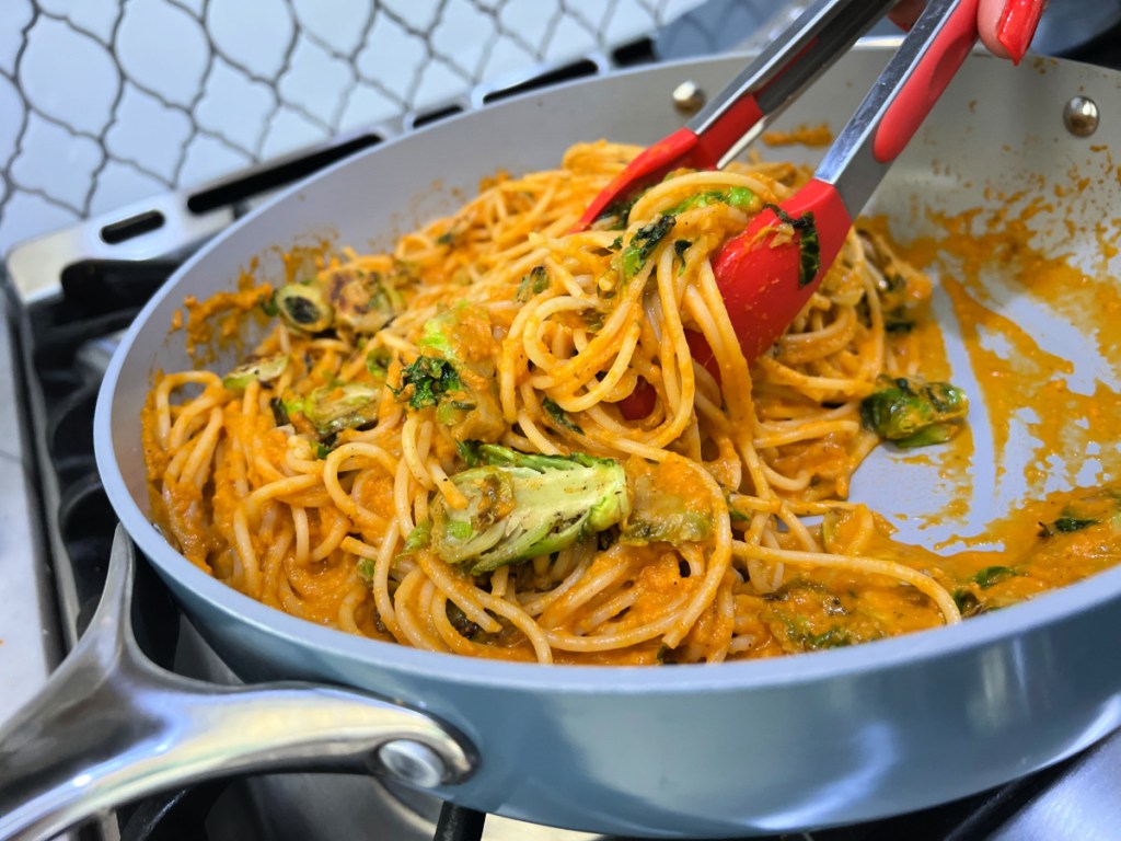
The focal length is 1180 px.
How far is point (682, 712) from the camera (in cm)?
19.9
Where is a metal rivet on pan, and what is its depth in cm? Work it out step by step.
Location: (413, 762)
Opposite edges: (378, 748), (447, 778)
Size in pixels = √((447 − 378)² + (778 − 748)²) = 75 px
Physical size ≈ 1.4 cm
Distance from the camera = focal length × physical size / size in pixels = 1180 × 1.4 / 75 = 22.0 cm
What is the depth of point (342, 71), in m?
0.441
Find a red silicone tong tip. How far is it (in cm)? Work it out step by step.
Location: (781, 264)
Opposite edges: (736, 333), (832, 185)
Size in pixels = √((832 − 736)² + (333 − 185)²) = 176 px
Physical size ≈ 4.3 cm
Distance from the camera = focal length × physical size / size in pixels = 1180 × 4.3 / 176 = 28.8 cm
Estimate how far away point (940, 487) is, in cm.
31.3
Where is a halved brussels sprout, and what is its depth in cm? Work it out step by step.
Location: (255, 371)
Opposite edges: (222, 383), (287, 360)
Size in pixels = √((287 − 222)² + (383 − 360)²) = 69 px
Physical size ≈ 2.0 cm
Distance from the camera = focal length × physical size / size in pixels = 1180 × 2.0 / 69 = 34.2 cm
